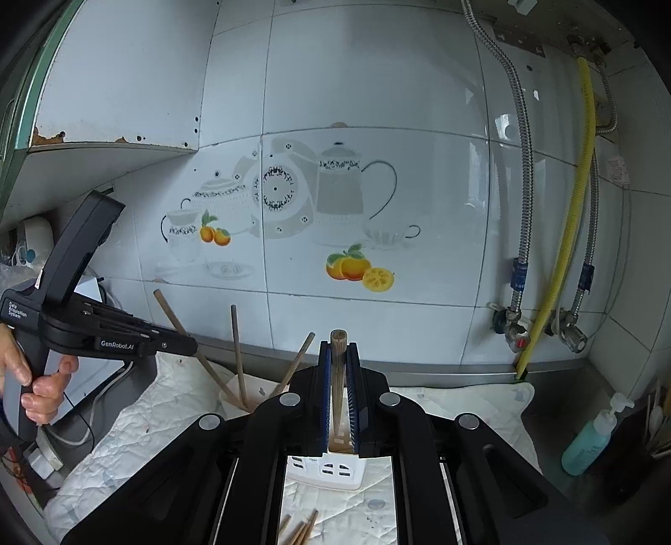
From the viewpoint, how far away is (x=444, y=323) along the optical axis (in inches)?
14.76

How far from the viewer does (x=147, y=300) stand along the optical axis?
0.488 metres

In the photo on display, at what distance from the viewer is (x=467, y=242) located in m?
0.329

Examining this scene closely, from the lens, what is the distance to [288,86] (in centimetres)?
29.7

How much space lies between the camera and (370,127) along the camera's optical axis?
303 mm

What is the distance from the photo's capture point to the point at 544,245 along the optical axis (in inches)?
11.78

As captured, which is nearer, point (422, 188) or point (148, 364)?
point (422, 188)

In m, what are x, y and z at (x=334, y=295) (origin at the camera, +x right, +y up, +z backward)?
(0.000, -0.016, -0.394)

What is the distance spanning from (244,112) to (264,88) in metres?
0.051

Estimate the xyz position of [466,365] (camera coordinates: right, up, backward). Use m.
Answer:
(0.228, -0.138, -0.389)

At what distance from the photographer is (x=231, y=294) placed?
0.430 m

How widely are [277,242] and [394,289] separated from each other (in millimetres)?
188

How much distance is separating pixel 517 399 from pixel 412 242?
34.9 cm

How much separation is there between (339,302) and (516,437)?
0.417 metres

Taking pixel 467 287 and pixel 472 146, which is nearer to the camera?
pixel 472 146

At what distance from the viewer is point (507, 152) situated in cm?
27.1

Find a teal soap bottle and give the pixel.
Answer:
[596, 436]

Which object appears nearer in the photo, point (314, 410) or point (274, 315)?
point (314, 410)

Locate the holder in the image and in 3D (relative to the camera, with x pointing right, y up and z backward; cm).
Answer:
[323,464], at (-1.3, -22.1, -26.3)

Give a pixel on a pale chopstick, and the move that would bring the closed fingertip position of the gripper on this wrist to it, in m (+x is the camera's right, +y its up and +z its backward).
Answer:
(338,377), offset (0.001, -0.007, 0.012)
